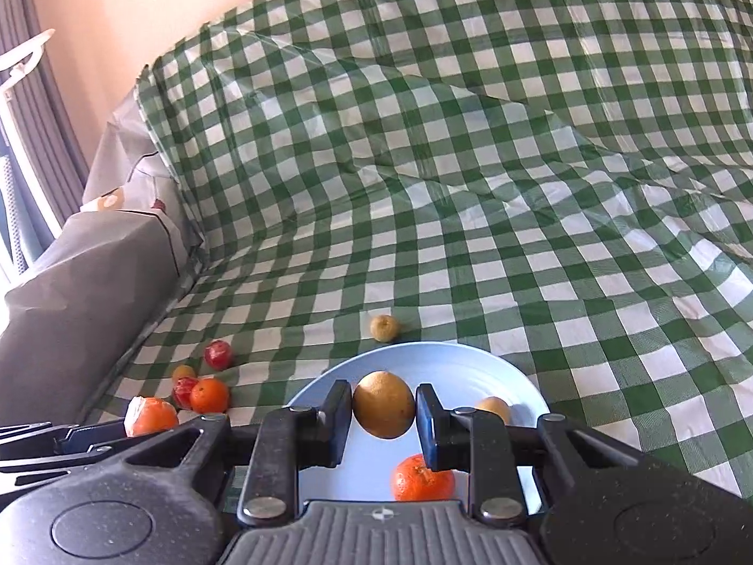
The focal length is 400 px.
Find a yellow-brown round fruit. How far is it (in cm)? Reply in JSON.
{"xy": [384, 406], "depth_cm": 12.9}
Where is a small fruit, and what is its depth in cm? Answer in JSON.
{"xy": [414, 481], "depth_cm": 21.8}
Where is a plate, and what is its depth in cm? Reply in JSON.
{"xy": [464, 374], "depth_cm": 30.0}
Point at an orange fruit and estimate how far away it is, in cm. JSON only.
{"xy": [211, 396], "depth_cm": 33.8}
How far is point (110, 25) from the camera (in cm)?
65.0
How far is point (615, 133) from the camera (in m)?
0.512
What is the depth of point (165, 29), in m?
0.662
